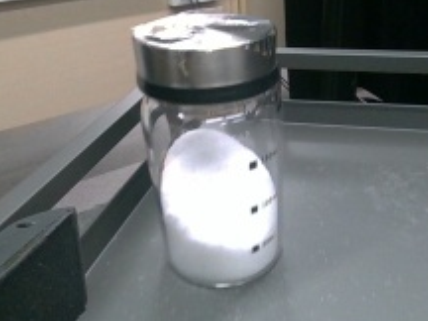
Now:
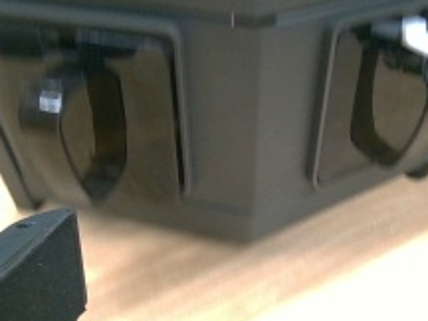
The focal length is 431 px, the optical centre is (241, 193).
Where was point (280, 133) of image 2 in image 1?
out of view
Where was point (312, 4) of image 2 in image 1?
out of view
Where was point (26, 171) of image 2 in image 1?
out of view
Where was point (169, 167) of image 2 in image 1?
out of view
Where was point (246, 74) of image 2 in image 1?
out of view
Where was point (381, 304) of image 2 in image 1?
out of view
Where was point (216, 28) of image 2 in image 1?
out of view
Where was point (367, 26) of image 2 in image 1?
out of view
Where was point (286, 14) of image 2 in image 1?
out of view
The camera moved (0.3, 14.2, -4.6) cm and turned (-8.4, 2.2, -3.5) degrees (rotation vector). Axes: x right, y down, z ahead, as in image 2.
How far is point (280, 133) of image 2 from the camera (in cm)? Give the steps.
Same point in image 1: out of view, so can't triangulate
Estimated depth ≈ 15.7 cm
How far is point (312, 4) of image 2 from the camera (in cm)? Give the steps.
Same point in image 1: out of view, so can't triangulate
Estimated depth ≈ 13.0 cm
